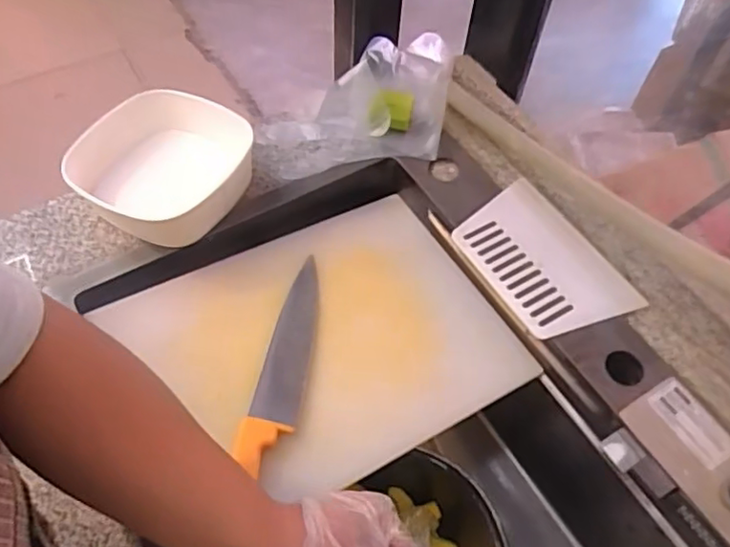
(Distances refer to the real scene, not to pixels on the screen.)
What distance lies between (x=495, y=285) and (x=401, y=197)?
0.641ft

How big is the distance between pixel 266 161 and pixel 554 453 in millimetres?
484

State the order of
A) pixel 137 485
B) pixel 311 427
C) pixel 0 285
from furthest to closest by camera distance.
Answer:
pixel 311 427 > pixel 137 485 > pixel 0 285

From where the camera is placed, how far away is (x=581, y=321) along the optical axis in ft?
1.99

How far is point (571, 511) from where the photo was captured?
0.72 m

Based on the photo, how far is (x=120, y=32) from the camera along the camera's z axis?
1963 millimetres

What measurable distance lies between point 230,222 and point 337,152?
15.5cm

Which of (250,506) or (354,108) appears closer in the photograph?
(250,506)

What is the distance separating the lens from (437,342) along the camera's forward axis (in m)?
0.66

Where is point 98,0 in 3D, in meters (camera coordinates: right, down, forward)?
(-0.852, -0.873, 1.974)

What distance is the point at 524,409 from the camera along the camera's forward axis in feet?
2.44

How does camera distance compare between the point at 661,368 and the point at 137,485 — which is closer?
the point at 137,485

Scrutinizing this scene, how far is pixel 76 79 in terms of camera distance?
1.91m

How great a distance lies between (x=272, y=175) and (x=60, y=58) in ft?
5.13

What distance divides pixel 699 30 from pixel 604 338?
1.30m

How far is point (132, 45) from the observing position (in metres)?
1.95

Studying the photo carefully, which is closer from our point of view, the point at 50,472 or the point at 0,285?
the point at 0,285

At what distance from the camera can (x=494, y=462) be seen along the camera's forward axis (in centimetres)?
78.7

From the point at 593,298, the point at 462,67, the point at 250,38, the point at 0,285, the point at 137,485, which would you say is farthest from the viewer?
the point at 250,38

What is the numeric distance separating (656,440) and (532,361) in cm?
14.4

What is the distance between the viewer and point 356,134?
2.429 feet

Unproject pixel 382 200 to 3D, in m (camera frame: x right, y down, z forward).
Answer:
(0.022, -0.091, 0.765)

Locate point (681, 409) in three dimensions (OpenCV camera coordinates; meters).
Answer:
(0.282, 0.121, 0.549)
